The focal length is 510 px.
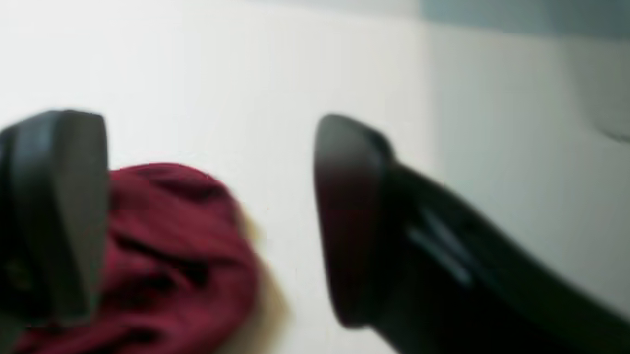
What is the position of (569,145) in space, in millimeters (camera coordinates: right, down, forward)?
(165, -20, 380)

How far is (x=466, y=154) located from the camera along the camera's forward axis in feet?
1.185

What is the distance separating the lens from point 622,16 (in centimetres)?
47.8

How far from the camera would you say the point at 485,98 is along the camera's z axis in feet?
1.300

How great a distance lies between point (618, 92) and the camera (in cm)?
41.9

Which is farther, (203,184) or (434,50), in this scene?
(434,50)

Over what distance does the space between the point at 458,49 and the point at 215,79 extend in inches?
7.56

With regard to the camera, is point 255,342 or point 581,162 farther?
point 581,162

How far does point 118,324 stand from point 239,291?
0.066 m

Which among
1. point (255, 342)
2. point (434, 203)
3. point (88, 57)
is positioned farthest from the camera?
point (88, 57)

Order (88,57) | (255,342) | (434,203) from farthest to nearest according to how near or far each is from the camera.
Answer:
(88,57), (255,342), (434,203)

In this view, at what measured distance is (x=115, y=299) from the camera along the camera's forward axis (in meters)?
0.252

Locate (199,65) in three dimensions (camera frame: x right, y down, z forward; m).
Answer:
(-0.088, -0.085, 0.375)

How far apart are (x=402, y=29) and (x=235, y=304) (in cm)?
27.4

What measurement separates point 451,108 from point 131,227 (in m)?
0.240

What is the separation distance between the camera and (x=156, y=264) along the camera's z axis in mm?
264

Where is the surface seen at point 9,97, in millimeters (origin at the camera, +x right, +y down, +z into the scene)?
(-217, -57, 327)

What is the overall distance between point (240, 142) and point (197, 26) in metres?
0.127

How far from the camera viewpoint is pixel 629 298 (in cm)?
31.8

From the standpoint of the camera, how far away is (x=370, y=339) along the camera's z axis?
0.275 m

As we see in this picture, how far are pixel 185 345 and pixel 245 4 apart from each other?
0.964 ft

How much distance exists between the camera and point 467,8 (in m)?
0.459
